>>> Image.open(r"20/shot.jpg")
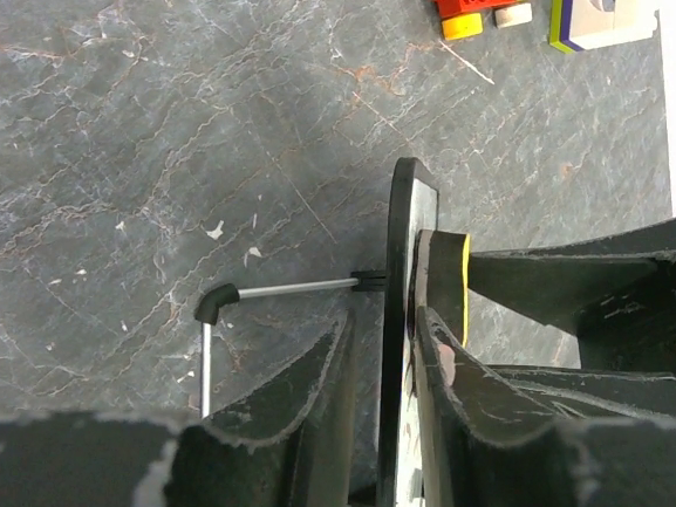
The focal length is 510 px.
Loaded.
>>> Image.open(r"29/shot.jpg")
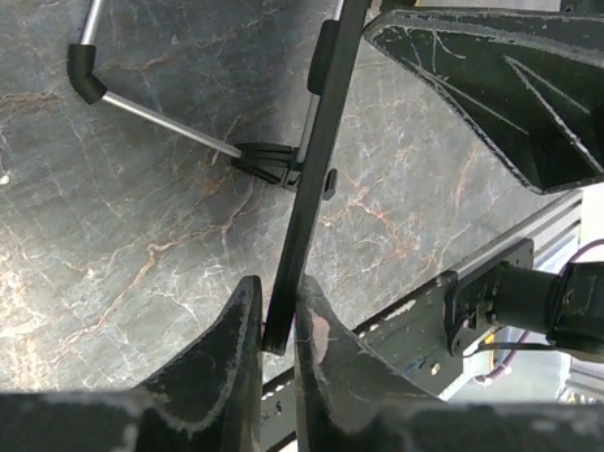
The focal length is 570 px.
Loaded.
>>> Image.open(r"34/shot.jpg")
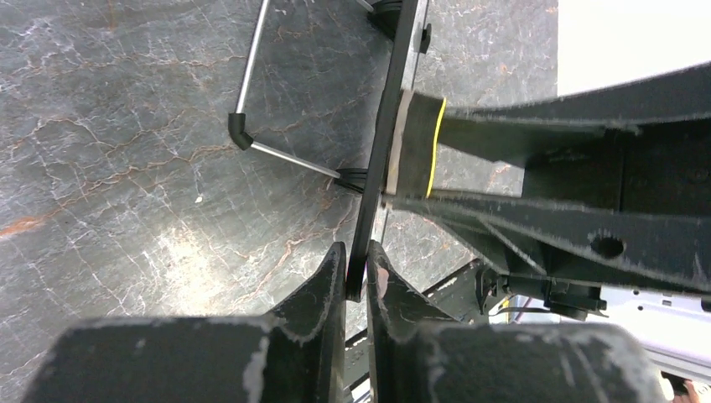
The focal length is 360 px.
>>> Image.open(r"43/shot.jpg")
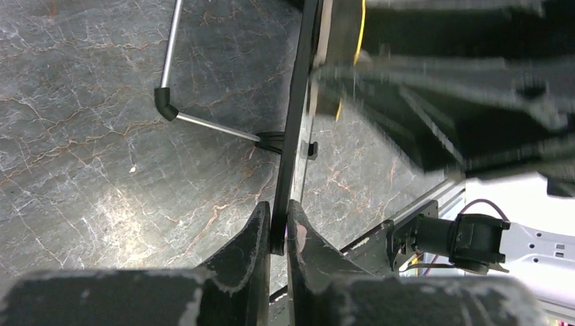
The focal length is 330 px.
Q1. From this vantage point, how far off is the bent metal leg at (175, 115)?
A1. 25.5 cm

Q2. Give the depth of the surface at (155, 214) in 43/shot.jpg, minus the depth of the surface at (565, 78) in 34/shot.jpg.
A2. -47.8 cm

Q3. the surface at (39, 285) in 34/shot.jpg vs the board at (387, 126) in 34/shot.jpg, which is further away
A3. The surface at (39, 285) in 34/shot.jpg

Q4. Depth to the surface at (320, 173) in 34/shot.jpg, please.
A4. 30.6 cm

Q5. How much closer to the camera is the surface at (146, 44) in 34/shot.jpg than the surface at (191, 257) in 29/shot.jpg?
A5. 9.5 cm

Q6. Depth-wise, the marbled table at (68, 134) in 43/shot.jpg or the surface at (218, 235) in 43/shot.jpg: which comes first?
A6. The marbled table at (68, 134) in 43/shot.jpg

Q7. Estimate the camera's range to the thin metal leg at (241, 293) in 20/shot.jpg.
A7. 28.3 cm

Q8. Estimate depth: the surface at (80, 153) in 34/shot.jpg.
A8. 18.9 cm

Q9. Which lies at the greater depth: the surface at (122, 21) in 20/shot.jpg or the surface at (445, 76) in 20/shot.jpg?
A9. The surface at (445, 76) in 20/shot.jpg

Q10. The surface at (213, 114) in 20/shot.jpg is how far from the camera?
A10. 26.5 cm

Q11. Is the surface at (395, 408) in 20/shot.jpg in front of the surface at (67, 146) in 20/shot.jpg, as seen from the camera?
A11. Yes

